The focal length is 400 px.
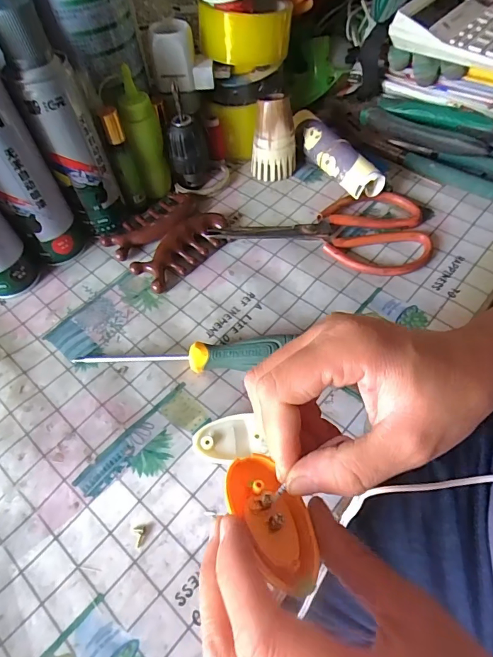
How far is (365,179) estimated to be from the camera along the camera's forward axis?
1.236 feet

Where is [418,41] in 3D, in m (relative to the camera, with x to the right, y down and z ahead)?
(0.184, -0.306, 0.428)

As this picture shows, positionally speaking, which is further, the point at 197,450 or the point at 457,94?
the point at 457,94

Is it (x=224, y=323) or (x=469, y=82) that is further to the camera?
(x=469, y=82)

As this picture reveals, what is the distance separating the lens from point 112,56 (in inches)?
13.92

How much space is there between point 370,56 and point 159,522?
0.521 metres

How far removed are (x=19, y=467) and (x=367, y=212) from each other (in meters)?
0.379

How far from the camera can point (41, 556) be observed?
9.80 inches

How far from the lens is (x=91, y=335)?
0.342 metres

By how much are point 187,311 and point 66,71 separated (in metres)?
0.206

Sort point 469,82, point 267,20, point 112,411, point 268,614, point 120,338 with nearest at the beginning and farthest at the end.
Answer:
point 268,614 → point 112,411 → point 120,338 → point 267,20 → point 469,82

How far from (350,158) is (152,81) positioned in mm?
216

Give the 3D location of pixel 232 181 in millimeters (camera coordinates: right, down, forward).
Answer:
(-15, -164, 447)

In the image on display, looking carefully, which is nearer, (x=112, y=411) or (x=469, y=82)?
(x=112, y=411)

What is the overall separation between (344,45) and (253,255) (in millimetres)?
296

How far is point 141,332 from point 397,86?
0.406 metres

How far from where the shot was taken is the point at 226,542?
0.494ft

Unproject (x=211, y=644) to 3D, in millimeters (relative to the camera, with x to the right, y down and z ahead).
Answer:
(-12, 107, 136)

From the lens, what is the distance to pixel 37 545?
0.253 metres

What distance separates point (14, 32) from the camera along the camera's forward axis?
10.59 inches

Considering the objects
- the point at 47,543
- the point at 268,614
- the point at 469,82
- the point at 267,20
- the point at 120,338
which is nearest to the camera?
the point at 268,614

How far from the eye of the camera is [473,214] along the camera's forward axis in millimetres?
393

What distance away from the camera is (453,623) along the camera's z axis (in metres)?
0.152
